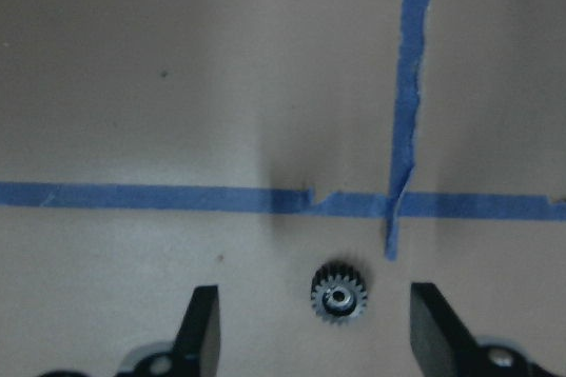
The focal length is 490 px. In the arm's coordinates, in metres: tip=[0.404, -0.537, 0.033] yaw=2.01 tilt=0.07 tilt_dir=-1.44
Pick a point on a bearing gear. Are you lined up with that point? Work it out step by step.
Bearing gear: at (339, 288)
Going straight down, the gripper lands at: (312, 268)
Error right in the picture ≈ 0.010 m
Error up in the picture ≈ -0.006 m
Picture right, in the arm's axes = (cos(yaw), sin(yaw)) = (cos(2.01), sin(2.01)) = (-0.425, 0.905)
Picture up, in the arm's axes = (-sin(yaw), cos(yaw)) = (-0.905, -0.425)
Move = error right × picture right + error up × picture up = 0.010 × (-0.425, 0.905) + (-0.006) × (-0.905, -0.425) = (0.001, 0.012) m
New position = tip + move = (0.404, -0.537) + (0.001, 0.012) = (0.405, -0.525) m
Distance to move = √(0.001² + 0.012²) = 0.012 m
Lined up (within 0.02 m)? 0.012 < 0.02, so yes
